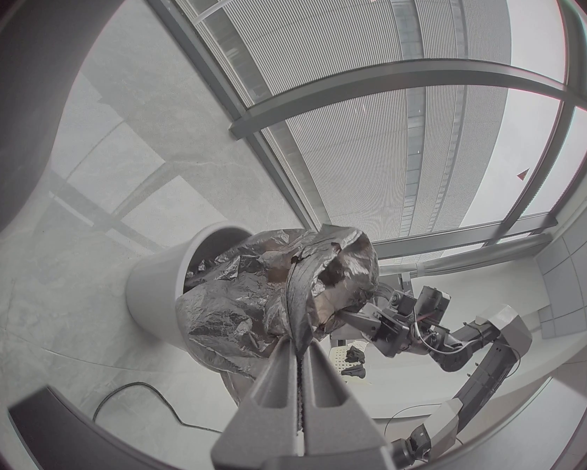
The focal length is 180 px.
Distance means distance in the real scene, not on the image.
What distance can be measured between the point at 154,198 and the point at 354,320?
1.582 feet

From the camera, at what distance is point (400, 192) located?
1.086m

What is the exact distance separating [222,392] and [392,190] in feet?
4.355

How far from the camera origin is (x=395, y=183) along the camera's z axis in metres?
1.033

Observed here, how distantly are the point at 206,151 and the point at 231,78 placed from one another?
402 mm

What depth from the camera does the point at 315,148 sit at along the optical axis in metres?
0.900

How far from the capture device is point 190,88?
483 millimetres

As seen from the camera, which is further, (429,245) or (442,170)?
(429,245)

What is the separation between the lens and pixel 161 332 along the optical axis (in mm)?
199

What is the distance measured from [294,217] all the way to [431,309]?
3.403ft

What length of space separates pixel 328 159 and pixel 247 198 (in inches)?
20.14

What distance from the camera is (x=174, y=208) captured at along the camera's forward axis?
0.415 meters

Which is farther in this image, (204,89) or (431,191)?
(431,191)

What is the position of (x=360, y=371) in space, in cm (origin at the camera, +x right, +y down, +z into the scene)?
(55.5, 112.7, 122.7)

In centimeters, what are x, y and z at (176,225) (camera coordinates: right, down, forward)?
(-29.7, -2.5, 41.3)

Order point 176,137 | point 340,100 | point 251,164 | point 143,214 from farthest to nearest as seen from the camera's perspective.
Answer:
point 251,164
point 340,100
point 176,137
point 143,214

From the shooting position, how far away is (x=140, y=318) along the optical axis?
24.0 centimetres

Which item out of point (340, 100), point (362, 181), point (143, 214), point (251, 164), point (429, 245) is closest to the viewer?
point (143, 214)

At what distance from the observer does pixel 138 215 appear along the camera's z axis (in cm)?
32.2

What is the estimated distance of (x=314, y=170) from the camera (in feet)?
3.369

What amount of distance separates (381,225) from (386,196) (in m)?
0.348

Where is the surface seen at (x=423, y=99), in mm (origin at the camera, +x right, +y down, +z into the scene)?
(570, -603, 578)

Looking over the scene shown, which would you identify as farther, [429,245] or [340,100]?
[429,245]
